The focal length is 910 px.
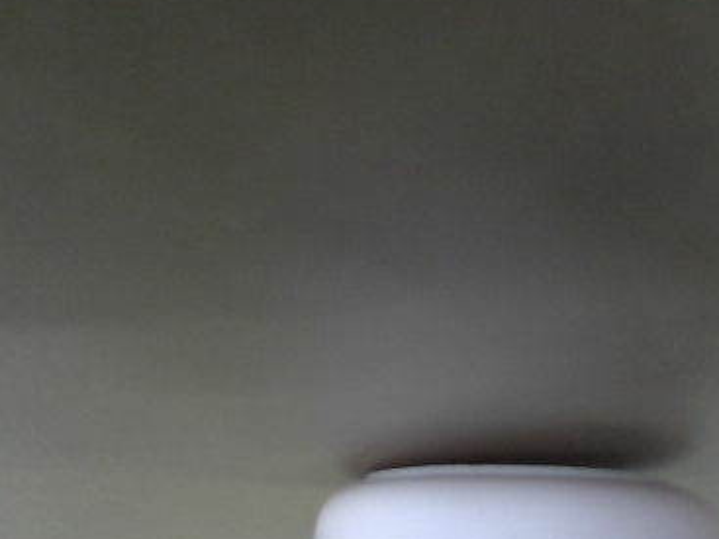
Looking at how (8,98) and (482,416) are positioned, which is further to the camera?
(482,416)

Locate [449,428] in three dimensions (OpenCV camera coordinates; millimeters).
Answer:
(10, 18, 101)

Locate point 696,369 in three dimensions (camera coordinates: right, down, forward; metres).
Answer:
(0.030, 0.009, 0.081)

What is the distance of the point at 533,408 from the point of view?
94 mm

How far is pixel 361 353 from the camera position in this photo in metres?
0.074

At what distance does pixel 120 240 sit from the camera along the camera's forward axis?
5.3cm

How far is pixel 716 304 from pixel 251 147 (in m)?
0.038

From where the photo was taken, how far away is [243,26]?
0.117 feet

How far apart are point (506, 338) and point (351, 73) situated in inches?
1.48

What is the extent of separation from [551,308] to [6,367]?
0.045 metres

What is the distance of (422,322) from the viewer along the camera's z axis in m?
0.067

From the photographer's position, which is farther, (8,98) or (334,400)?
(334,400)

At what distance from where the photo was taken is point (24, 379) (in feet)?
0.260

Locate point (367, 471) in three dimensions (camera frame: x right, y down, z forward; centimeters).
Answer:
(0.1, 2.8, 12.7)

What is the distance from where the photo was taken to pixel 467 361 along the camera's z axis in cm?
7.7

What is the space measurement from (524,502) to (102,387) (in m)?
0.049

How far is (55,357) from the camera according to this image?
7.4cm

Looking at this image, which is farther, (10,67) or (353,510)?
(353,510)

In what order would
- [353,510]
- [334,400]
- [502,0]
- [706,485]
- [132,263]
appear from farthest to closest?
[706,485]
[353,510]
[334,400]
[132,263]
[502,0]

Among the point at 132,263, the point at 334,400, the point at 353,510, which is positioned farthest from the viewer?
the point at 353,510

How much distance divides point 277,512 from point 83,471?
0.180 ft

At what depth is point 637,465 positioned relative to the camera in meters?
0.128
